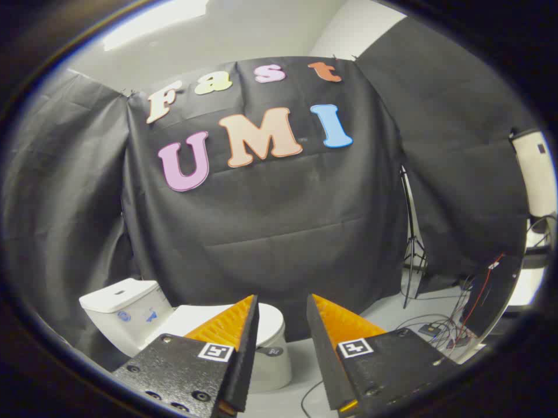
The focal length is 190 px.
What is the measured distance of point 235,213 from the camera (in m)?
0.847

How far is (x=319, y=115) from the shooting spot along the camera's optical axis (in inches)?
34.68

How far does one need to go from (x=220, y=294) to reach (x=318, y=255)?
549 mm

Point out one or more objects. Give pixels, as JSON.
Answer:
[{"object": "light stand", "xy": [412, 244]}, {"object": "dark curved panel", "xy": [495, 296]}, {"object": "tank", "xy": [125, 311]}, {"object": "white toilet", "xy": [273, 360]}, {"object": "white appliance", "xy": [535, 173]}]

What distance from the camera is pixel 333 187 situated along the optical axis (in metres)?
0.878

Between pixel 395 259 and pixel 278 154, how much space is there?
3.354 feet

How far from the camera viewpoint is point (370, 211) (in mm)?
867

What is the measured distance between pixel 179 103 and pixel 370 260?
1544 millimetres

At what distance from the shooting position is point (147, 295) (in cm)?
45.1

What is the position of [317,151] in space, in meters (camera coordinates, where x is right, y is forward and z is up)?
(0.191, 0.882, 0.333)

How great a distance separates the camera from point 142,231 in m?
0.775

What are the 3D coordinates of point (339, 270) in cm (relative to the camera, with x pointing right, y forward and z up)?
(30.0, 85.9, -35.6)

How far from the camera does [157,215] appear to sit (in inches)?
32.79

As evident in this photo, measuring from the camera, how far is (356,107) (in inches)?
35.26

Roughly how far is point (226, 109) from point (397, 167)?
1.069 metres
